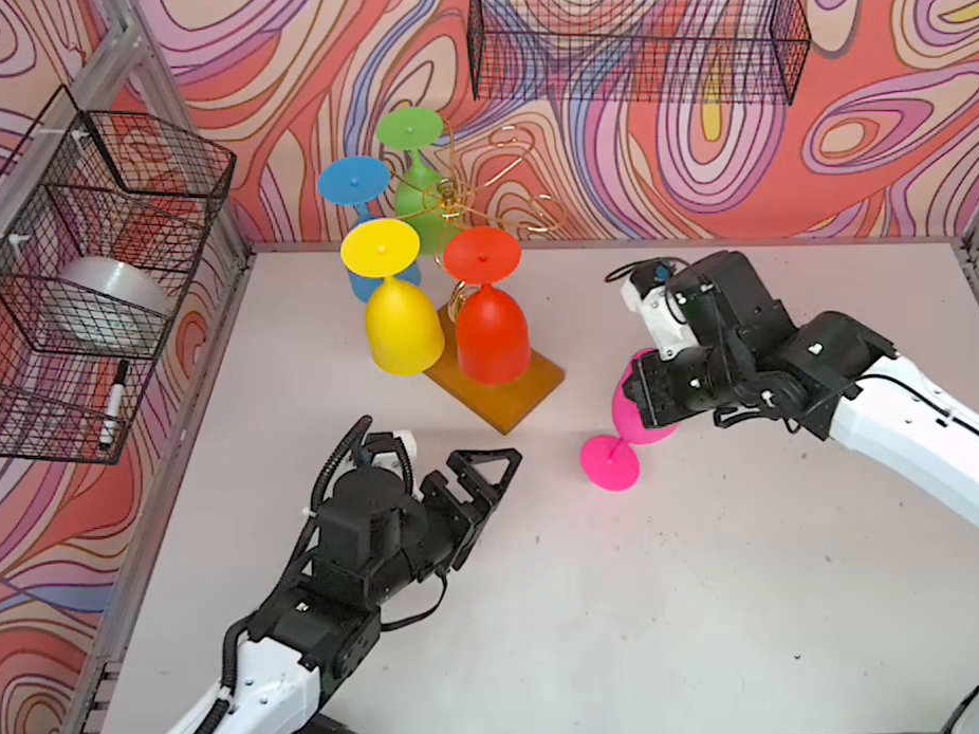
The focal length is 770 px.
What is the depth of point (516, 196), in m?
1.207
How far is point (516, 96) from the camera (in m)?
1.095
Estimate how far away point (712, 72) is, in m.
1.063
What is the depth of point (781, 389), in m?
0.543
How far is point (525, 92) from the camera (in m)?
1.087
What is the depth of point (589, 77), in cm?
107.7
